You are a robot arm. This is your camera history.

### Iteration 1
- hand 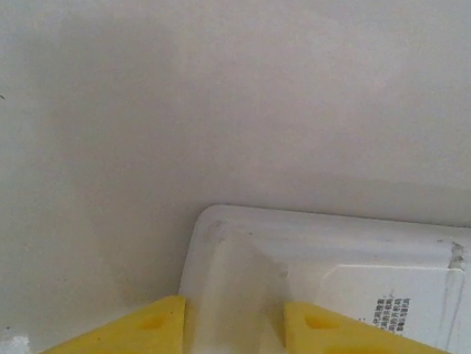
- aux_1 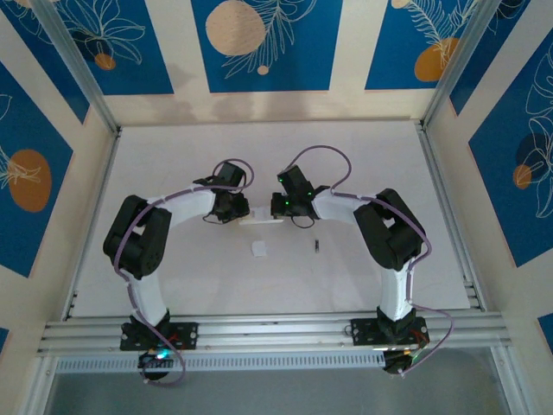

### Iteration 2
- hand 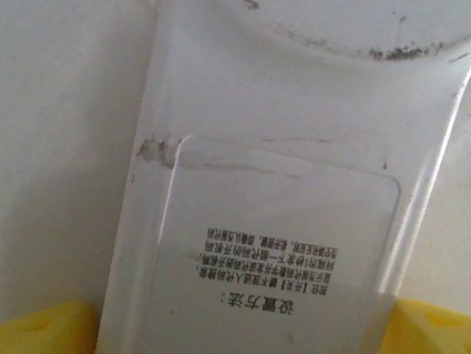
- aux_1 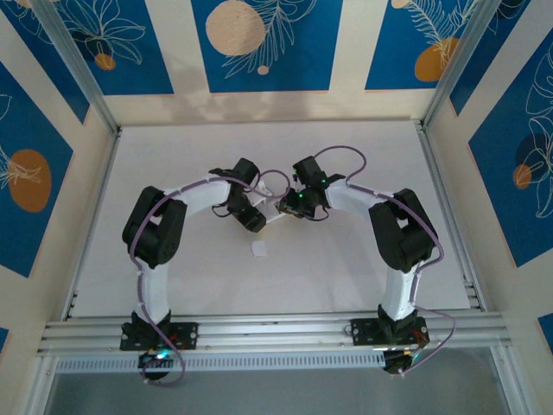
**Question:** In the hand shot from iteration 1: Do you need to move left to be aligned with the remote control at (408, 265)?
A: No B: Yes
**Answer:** A

